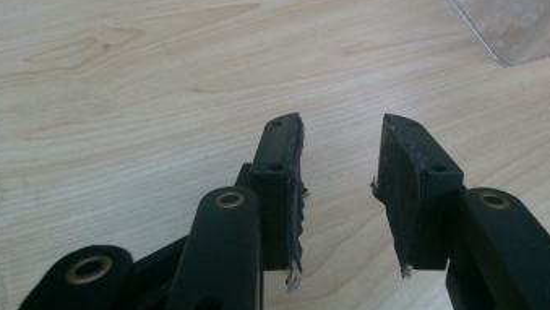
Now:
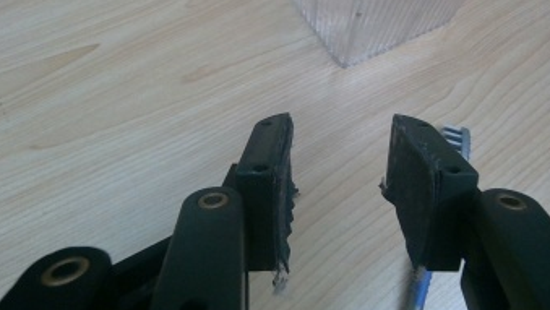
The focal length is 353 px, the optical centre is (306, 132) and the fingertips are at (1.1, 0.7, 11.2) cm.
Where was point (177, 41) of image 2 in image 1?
[337, 14]
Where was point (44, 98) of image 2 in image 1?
[207, 45]
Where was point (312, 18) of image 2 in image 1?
[472, 15]
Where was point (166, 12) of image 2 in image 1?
out of view
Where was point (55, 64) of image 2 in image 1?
[218, 15]
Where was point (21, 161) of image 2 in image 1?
[184, 101]
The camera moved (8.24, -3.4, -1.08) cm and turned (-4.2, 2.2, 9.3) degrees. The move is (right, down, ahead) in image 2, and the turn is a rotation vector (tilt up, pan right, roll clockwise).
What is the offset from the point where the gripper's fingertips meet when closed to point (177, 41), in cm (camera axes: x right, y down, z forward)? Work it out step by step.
Same point in image 1: (337, 14)
Lens distortion: small
Corrected for the turn = (337, 14) rotated by (4.2, -2.2, -9.3) degrees = (302, -18)
Parallax in x = 302 - 177 = 125 px
Pixels from centre = 302 - 306 = -4 px
Depth = (focal length * move right - pixels from centre * move ahead) / parallax = (353 * 8.24 - (-4) * (-1.08)) / 125 = (2908.72 - 4.32) / 125 = 2904.4 / 125 = 23.2 cm
Right of the camera = (x - centre x) * depth / focal length = (177 - 306) * 23.2 / 353 = -8.5 cm
Down from the camera = (y - centre y) * depth / focal length = (41 - 132) * 23.2 / 353 = -6.0 cm
Offset = (right, down, depth) - fingertips = (-8.5, -6.0, 23.2) - (1.1, 0.7, 11.2) = (-9.6, -6.7, 12.0) cm
If I closed now, would that point be between the fingertips? no
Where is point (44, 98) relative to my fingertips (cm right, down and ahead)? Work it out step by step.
Same point in image 1: (207, 45)
Lens distortion: small
Corrected for the turn = (207, 45) rotated by (4.2, -2.2, -9.3) degrees = (175, 35)
Parallax in x = 175 - 44 = 131 px
Pixels from centre = 175 - 306 = -131 px
Depth = (focal length * move right - pixels from centre * move ahead) / parallax = (353 * 8.24 - (-131) * (-1.08)) / 131 = (2908.72 - 141.48) / 131 = 2767.24 / 131 = 21.1 cm
Right of the camera ≈ -15.9 cm
Down from the camera ≈ -2.1 cm
Offset = (right, down, depth) - fingertips = (-15.9, -2.1, 21.1) - (1.1, 0.7, 11.2) = (-17.0, -2.8, 9.9) cm
If I closed now, would that point be between the fingertips? no
